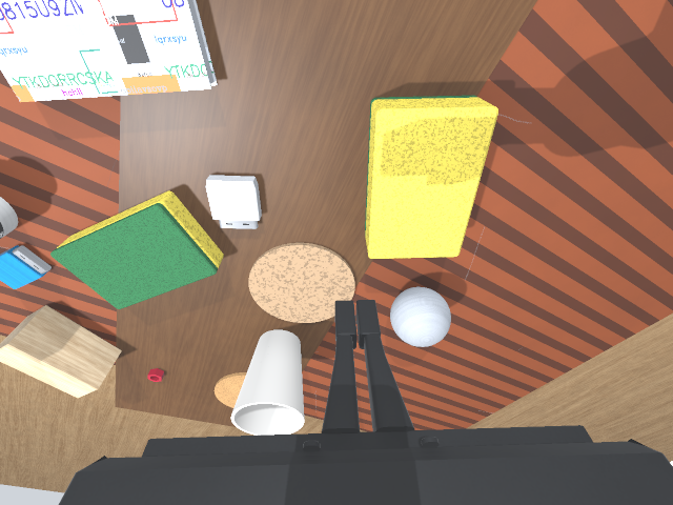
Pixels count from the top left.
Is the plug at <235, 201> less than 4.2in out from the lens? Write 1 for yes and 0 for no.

0

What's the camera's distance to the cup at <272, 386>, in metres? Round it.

0.29m

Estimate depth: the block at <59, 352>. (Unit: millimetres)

317mm

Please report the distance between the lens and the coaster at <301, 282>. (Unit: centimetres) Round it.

31cm

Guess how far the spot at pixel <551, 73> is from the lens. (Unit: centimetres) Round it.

21cm

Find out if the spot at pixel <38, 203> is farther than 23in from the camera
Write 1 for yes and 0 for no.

0

